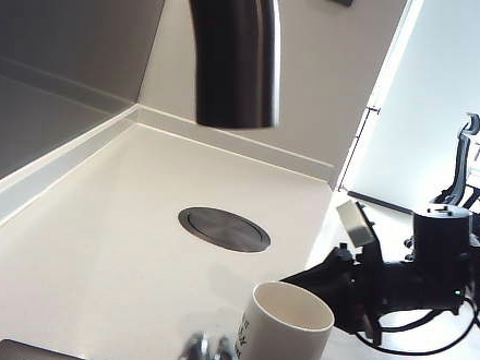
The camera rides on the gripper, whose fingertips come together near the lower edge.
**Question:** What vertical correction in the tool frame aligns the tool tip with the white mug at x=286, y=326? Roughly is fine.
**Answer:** down by 27 centimeters

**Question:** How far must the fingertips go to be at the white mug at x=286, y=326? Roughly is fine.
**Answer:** 38 centimeters

